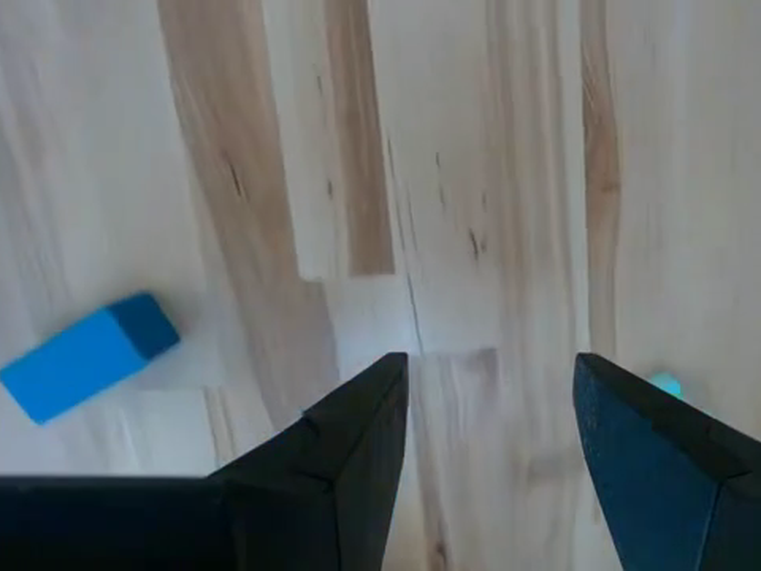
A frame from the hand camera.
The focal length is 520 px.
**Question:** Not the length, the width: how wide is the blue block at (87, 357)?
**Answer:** 3.0 cm

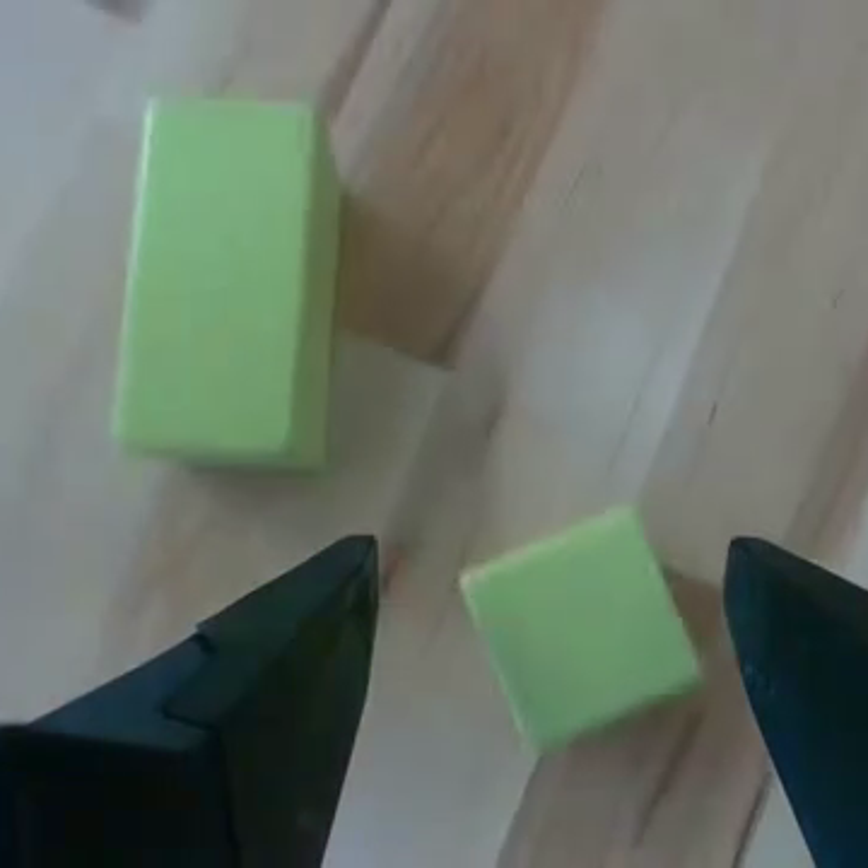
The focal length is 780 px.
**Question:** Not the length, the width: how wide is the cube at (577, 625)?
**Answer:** 2.9 cm

